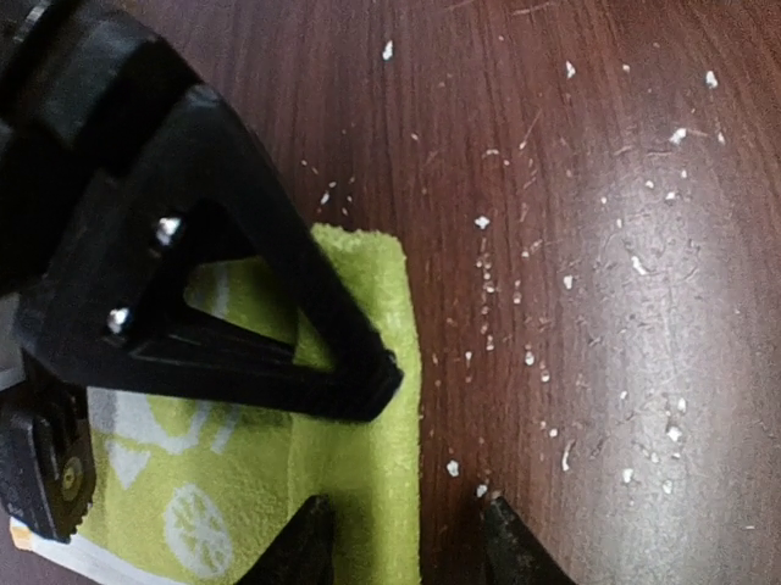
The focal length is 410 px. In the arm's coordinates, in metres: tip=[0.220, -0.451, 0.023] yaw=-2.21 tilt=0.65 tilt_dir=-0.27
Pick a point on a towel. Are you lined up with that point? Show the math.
Towel: pixel (201, 480)
Going straight down, the gripper lands at: (407, 514)
Gap right in the image ≈ -0.065 m
Gap up in the image ≈ 0.002 m
Image right, in the arm's axes = (cos(yaw), sin(yaw)) = (cos(-2.21), sin(-2.21)) = (-0.597, -0.803)
Image up, in the arm's axes = (-sin(yaw), cos(yaw)) = (0.803, -0.597)
Move = gap right * image right + gap up * image up = -0.065 * (-0.597, -0.803) + 0.002 * (0.803, -0.597) = (0.040, 0.051) m
New position = tip + move = (0.220, -0.451) + (0.040, 0.051) = (0.260, -0.400) m
Length of the move = sqrt(0.040^2 + 0.051^2) = 0.065 m
Lined up (within 0.02 m)? 0.065 >= 0.02, so no
